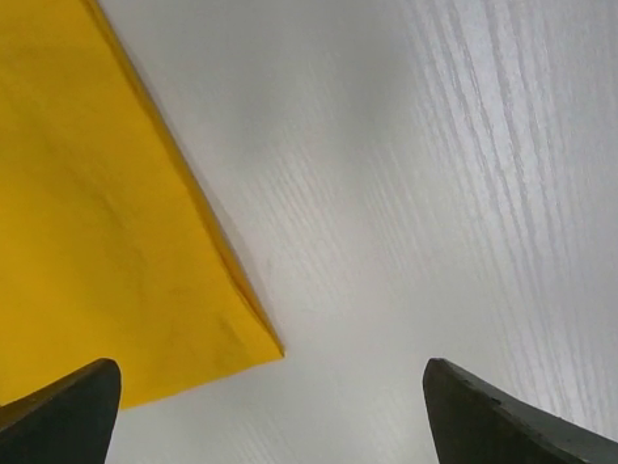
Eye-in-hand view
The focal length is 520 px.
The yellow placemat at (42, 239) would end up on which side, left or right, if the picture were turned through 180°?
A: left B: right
B: right
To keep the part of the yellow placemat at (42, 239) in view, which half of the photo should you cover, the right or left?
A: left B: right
B: right
